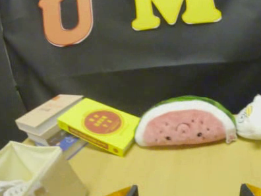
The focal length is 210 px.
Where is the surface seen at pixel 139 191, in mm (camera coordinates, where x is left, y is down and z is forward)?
(-9, 254, 463)

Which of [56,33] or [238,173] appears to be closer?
[238,173]

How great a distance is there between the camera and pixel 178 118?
571mm

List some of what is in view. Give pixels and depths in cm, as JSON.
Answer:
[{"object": "watermelon-slice plush", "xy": [185, 123], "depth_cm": 56.6}, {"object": "yellow box", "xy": [99, 125], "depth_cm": 68.8}, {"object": "wooden table", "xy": [187, 164], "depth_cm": 51.6}, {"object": "cream fabric storage box", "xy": [28, 184], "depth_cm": 34.0}]

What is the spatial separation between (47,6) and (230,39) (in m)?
0.870

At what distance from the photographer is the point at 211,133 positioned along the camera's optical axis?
0.554m

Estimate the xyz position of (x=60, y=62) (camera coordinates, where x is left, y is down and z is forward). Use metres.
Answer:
(0.351, -0.190, 0.982)

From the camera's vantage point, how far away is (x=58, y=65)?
3.254 ft

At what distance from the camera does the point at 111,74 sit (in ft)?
2.991

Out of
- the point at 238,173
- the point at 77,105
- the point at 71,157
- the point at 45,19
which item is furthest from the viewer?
the point at 45,19

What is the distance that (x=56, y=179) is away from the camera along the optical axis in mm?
405

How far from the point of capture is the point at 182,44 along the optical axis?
767 mm

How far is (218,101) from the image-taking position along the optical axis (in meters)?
0.798

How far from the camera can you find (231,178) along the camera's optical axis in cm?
41.5

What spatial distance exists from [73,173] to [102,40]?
2.059ft

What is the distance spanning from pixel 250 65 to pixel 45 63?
3.092 feet

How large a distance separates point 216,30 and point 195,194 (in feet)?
2.085

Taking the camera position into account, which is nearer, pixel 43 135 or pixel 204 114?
pixel 204 114
